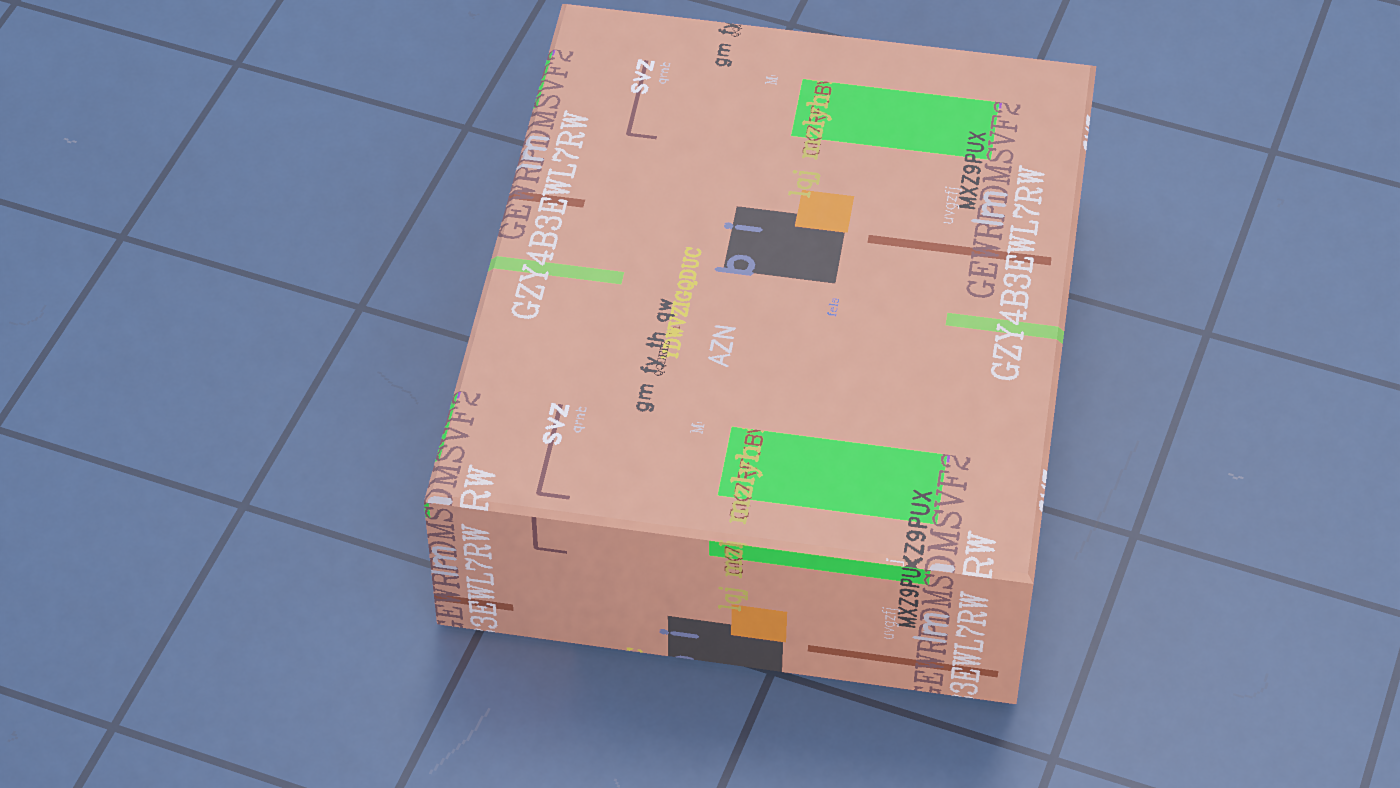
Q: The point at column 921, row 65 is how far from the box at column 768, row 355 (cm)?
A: 5.5
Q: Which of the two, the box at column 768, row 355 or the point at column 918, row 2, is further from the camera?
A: point at column 918, row 2
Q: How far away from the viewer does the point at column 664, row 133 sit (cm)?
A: 41.8
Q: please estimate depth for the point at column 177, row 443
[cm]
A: 41.9
